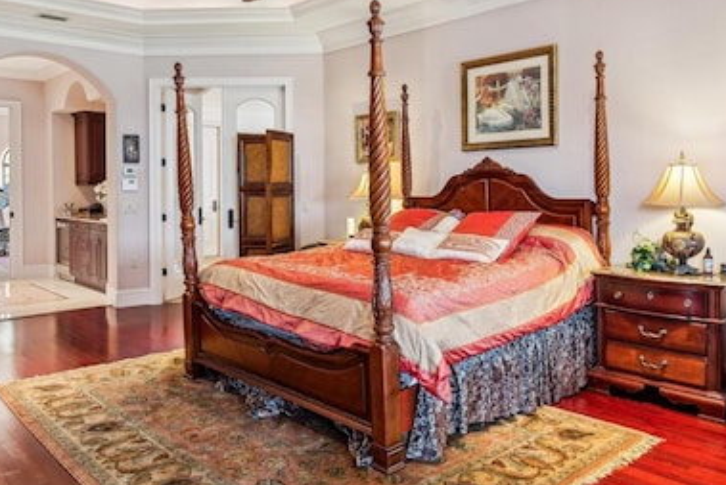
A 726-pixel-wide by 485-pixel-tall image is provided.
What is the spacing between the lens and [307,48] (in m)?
6.59

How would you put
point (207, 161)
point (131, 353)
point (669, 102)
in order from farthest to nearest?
point (207, 161) → point (131, 353) → point (669, 102)

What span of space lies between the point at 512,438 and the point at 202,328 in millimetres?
2034

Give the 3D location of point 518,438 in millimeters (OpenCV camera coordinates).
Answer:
(787, 981, 3342)

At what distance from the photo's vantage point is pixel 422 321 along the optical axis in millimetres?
3016

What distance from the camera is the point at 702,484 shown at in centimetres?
285

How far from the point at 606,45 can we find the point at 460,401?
8.69ft

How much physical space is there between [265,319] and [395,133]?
2785mm

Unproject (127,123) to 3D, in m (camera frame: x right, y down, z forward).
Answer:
(-2.40, -1.22, 6.58)

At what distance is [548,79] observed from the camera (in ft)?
15.2

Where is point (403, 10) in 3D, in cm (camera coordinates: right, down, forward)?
(36, -204, 557)

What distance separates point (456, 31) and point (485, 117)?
0.80m

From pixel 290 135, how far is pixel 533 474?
4.55 m

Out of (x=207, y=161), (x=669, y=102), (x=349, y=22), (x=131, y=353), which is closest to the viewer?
(x=669, y=102)

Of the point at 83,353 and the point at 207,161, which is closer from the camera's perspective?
the point at 83,353

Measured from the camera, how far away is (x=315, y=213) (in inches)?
269

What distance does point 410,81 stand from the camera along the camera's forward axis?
5.69 meters

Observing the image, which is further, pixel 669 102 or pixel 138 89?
pixel 138 89

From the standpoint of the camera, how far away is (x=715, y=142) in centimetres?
385

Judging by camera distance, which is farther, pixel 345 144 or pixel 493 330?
pixel 345 144

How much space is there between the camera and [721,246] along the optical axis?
3892mm

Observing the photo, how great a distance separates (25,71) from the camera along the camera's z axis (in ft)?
27.1

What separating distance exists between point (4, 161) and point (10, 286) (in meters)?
4.57
